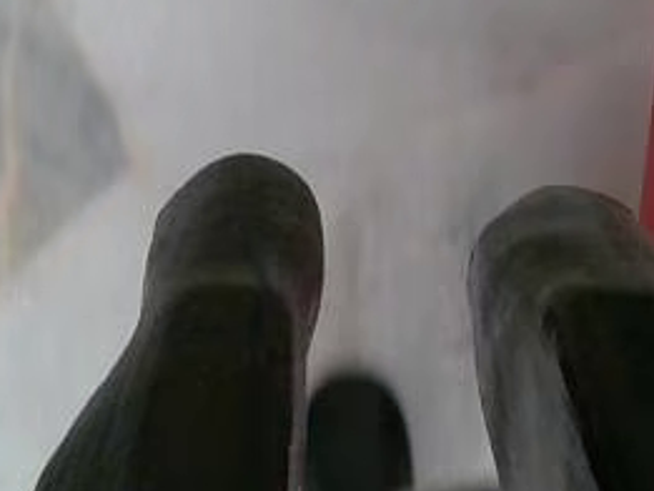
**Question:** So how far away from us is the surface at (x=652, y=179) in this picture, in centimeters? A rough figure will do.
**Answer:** Around 55 centimeters

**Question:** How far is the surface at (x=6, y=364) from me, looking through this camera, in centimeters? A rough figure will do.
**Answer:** Around 65 centimeters

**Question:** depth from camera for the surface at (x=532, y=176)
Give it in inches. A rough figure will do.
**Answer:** Around 26 inches

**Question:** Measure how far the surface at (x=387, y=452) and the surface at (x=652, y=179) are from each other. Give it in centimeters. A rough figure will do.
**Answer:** Around 23 centimeters

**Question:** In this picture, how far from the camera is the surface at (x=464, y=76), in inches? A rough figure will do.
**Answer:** Around 26 inches

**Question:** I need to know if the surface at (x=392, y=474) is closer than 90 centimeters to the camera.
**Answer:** Yes

